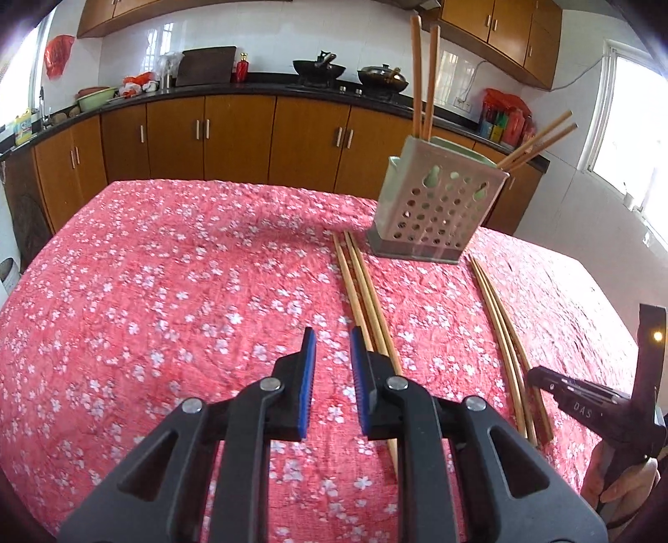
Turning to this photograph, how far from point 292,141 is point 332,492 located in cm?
138.6

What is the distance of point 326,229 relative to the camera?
0.32 meters

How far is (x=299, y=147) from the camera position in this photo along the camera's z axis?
48.77 inches

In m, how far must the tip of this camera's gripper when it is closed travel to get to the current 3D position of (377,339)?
0.09

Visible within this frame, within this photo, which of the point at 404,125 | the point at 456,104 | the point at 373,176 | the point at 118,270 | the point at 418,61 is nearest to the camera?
the point at 418,61

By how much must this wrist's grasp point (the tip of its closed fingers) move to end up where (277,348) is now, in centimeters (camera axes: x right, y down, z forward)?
(-4.1, 2.2, 5.5)

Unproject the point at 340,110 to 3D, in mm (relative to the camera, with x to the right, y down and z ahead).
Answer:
(40, -822, 1120)

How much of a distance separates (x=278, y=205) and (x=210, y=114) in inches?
44.89

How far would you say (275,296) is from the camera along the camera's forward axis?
223 millimetres

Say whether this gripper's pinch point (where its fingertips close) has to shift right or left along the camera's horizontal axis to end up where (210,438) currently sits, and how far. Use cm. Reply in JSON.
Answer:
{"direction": "left", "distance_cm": 3.7}

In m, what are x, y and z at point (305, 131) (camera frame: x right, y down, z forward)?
(-0.141, -0.729, 1.183)

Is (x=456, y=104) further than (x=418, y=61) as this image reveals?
Yes

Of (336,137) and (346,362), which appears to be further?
(336,137)

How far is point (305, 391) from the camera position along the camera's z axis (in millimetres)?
77

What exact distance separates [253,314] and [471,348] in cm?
20.4

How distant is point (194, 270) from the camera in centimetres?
22.5

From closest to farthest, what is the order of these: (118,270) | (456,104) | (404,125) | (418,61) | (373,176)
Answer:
(418,61), (118,270), (404,125), (373,176), (456,104)

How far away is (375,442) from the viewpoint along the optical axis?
14.2cm

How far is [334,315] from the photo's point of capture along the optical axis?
0.22 meters

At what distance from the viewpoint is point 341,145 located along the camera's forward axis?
1256mm

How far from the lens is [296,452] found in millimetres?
129

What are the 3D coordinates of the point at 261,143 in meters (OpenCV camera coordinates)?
(-0.375, -0.681, 1.192)

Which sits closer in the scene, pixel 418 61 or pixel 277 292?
pixel 418 61

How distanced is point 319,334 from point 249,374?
6.5 cm

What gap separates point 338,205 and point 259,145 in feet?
3.55

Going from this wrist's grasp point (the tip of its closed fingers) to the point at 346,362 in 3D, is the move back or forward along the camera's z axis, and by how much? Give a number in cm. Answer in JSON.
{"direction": "forward", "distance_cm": 5.7}

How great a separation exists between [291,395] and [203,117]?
1.44m
